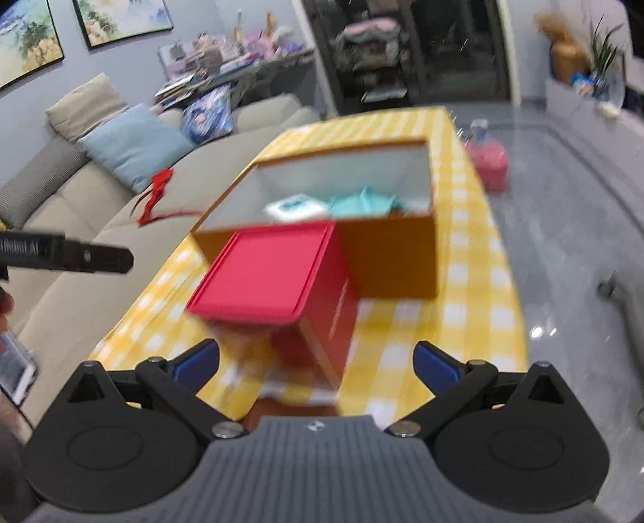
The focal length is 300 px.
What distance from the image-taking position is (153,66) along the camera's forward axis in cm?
140.1

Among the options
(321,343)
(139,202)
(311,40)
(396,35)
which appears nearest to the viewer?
(321,343)

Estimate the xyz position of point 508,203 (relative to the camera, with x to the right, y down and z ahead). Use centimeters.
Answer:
(77.1, -27.4, 101.4)

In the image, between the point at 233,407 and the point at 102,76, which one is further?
the point at 102,76

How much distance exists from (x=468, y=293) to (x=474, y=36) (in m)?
2.75

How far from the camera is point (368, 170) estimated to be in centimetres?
45.2

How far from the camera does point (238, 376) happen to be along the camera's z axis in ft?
1.04

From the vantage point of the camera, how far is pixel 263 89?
7.287 ft

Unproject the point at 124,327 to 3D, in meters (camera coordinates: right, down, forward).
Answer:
(-0.338, 0.098, 0.445)

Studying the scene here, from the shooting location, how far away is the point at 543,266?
29.67 inches

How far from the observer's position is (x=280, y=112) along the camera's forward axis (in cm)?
130.6

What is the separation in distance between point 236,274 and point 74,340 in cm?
49.1

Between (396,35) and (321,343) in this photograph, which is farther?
(396,35)

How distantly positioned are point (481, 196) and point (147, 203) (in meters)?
0.92

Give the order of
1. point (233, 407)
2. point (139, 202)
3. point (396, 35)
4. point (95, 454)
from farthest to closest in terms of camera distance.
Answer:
1. point (396, 35)
2. point (139, 202)
3. point (233, 407)
4. point (95, 454)

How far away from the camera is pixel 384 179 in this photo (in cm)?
45.4

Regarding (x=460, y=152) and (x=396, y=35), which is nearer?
(x=460, y=152)

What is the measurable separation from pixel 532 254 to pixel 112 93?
1.99m

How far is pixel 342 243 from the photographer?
296mm

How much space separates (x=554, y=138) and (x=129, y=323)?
2249 mm

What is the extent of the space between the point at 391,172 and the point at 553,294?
0.65 m

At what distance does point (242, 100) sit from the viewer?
1828 millimetres

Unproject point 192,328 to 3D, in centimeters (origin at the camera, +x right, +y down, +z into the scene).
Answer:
(-17.6, 8.0, 39.7)
